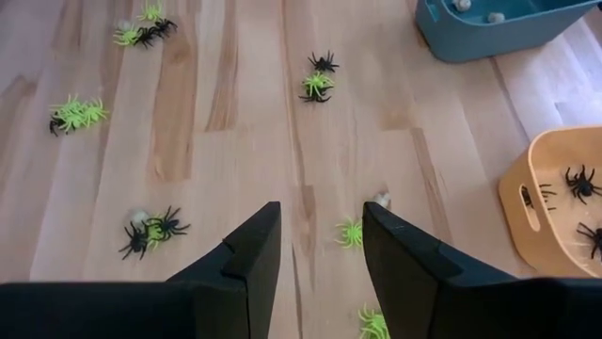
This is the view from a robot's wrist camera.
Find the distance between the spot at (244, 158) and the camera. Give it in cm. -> From the lens, the spot at (244, 158) is about 28.5 cm away.
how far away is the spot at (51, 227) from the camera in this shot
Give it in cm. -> The z-distance from the camera to the spot at (51, 227) is 26.7 cm.
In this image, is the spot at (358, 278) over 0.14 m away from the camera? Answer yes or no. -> yes
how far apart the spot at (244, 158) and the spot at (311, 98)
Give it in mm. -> The vector from the spot at (244, 158) to the spot at (311, 98) has a length of 91 mm.
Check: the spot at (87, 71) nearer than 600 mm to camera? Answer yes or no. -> yes
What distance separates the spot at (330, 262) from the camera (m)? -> Seen from the camera, the spot at (330, 262) lies at a depth of 0.245 m.
